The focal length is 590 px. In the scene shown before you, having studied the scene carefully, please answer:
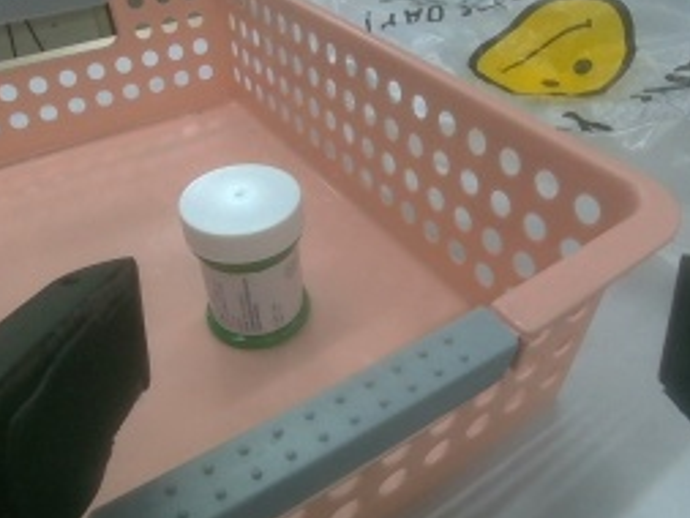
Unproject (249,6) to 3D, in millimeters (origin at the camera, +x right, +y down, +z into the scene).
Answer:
(-49, -130, 303)

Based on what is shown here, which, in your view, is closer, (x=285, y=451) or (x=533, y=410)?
(x=285, y=451)

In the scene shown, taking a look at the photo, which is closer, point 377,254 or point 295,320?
point 295,320

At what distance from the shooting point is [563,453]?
0.189 meters

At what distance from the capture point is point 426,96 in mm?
208

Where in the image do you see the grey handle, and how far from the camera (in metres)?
(306,443), 0.097 metres

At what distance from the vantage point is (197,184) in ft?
0.661

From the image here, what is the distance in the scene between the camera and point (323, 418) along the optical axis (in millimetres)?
101

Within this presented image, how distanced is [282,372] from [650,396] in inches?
5.05

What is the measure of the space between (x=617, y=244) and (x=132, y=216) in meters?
0.219

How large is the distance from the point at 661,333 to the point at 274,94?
21.4 cm

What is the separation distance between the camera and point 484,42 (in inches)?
15.02

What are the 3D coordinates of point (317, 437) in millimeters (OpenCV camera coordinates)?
(-4, 29, 98)

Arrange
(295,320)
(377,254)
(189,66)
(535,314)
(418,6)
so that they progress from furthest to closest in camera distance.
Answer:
1. (418,6)
2. (189,66)
3. (377,254)
4. (295,320)
5. (535,314)

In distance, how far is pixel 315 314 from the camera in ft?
0.756

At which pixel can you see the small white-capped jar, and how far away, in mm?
(241, 254), 186 mm

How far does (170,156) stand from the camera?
31.7cm

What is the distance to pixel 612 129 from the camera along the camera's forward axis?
333 mm

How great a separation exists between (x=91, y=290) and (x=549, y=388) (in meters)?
0.148
